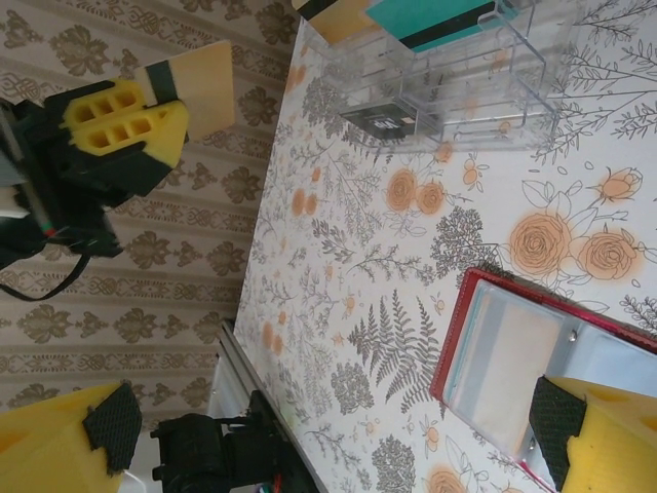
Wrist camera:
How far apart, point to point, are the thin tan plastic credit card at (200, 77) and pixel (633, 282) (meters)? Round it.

0.27 meters

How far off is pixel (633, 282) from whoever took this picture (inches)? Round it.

8 inches

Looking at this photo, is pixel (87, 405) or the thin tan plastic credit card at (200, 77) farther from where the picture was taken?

the thin tan plastic credit card at (200, 77)

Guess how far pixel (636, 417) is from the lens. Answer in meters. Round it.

0.07 meters

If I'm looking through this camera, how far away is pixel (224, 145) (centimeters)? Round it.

70 centimeters

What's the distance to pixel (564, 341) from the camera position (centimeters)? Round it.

22 centimeters

